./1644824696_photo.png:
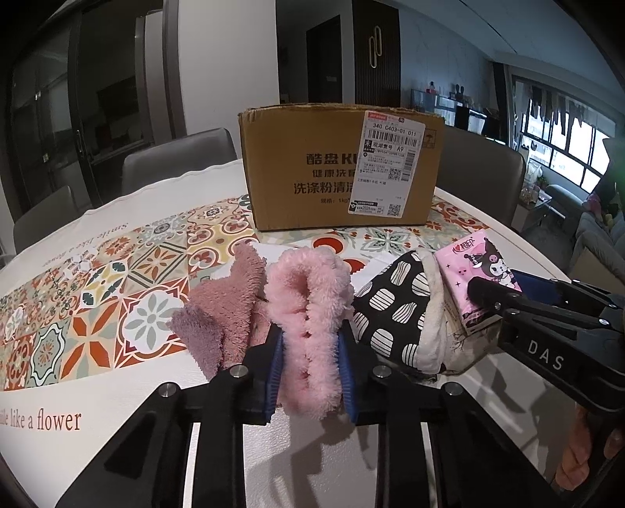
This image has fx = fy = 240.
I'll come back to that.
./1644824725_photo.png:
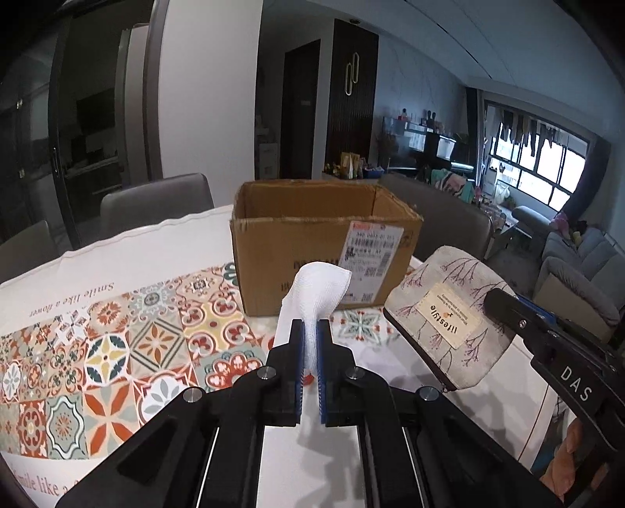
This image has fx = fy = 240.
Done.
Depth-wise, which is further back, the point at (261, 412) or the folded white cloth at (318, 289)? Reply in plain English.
As for the point at (261, 412) and the folded white cloth at (318, 289), the farther away is the folded white cloth at (318, 289).
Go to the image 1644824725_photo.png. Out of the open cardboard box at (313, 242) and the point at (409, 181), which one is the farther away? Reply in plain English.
Checking the open cardboard box at (313, 242) against the point at (409, 181), the farther from the camera turns out to be the point at (409, 181).
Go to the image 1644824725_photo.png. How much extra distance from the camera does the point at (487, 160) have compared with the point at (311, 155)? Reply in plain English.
Along the optical axis, the point at (487, 160) lies beyond the point at (311, 155) by 105.2 cm.
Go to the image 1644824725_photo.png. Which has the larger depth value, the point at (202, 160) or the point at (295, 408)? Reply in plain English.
Depth comparison of the point at (202, 160) and the point at (295, 408): the farther is the point at (202, 160).
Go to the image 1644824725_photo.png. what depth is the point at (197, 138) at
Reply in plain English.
Looking through the camera, the point at (197, 138) is about 113.3 cm away.
